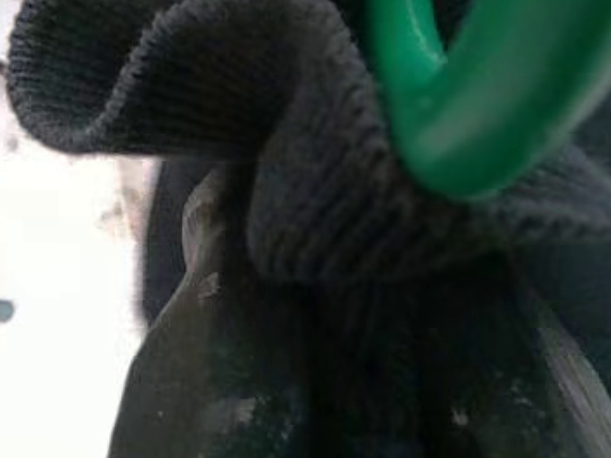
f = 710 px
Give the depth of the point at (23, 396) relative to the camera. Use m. ~0.810 metres
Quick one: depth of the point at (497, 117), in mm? ~63 millimetres
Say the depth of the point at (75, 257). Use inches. ~34.5 inches
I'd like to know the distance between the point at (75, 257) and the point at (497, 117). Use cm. ~86.8 centimetres
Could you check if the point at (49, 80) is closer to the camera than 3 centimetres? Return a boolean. False
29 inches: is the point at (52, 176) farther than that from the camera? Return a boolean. True
